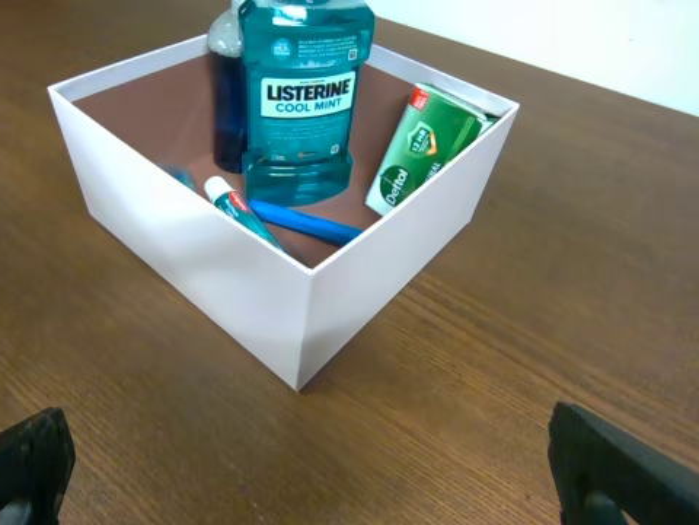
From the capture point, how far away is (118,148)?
0.723 ft

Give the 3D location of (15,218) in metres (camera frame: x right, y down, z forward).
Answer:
(-0.226, -0.030, 0.296)

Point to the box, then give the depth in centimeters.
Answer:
(203, 277), 24.0 centimeters

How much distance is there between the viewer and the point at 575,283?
33.0 cm

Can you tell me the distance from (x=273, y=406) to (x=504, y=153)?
310 millimetres

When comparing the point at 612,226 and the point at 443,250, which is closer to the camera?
the point at 443,250

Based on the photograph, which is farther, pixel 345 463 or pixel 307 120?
pixel 307 120

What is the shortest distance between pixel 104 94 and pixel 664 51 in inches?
21.08

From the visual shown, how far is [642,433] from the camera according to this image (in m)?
0.26

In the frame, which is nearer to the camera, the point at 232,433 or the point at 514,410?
the point at 232,433

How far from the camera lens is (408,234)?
0.795 ft

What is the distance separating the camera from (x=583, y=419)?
0.09 m

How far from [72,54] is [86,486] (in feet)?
1.46

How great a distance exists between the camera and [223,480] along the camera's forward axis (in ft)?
0.68

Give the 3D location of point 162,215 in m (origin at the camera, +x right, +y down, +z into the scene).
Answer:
(-0.095, -0.024, 0.230)

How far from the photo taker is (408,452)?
9.13 inches

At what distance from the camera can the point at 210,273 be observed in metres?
0.23

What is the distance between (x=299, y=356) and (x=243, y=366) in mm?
48
